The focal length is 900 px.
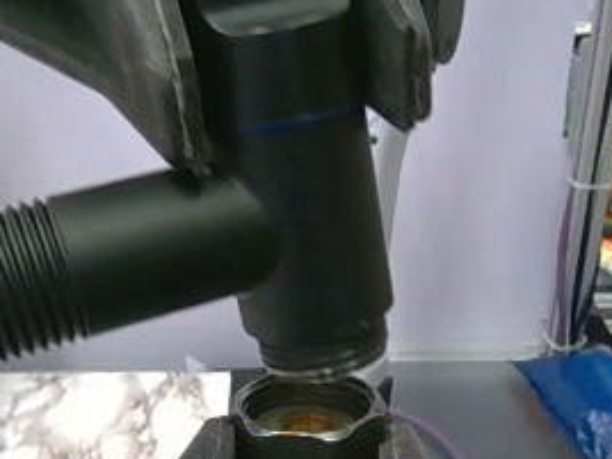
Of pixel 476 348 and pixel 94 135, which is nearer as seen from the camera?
pixel 94 135

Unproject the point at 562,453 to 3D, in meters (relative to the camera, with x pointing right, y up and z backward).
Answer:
(0.219, -0.190, -0.736)

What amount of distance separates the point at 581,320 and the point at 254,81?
821 millimetres

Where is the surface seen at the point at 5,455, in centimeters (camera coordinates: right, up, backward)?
(-24.4, -18.4, -72.2)

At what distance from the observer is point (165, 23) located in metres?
0.112

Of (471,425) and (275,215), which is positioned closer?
(275,215)

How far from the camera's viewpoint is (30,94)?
0.814 meters

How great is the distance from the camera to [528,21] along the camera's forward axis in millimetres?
800

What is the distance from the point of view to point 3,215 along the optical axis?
116 millimetres

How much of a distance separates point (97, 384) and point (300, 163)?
75.0 cm

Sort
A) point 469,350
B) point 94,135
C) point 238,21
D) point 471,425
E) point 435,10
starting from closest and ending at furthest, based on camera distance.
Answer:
point 238,21 < point 435,10 < point 471,425 < point 94,135 < point 469,350

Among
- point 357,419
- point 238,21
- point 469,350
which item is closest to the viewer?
point 238,21

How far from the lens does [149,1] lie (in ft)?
0.373

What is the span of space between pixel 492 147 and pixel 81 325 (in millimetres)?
754

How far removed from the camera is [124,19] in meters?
0.116

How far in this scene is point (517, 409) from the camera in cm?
79.7

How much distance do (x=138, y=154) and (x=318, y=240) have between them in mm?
730

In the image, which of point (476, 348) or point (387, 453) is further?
point (476, 348)

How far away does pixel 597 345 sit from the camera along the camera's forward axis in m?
0.886

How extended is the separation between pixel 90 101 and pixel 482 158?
1.177 feet

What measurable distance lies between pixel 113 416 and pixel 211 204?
69.8 centimetres

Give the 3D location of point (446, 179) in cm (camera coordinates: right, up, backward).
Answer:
(13.3, 4.6, -84.8)

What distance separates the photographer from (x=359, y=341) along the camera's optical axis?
132 millimetres
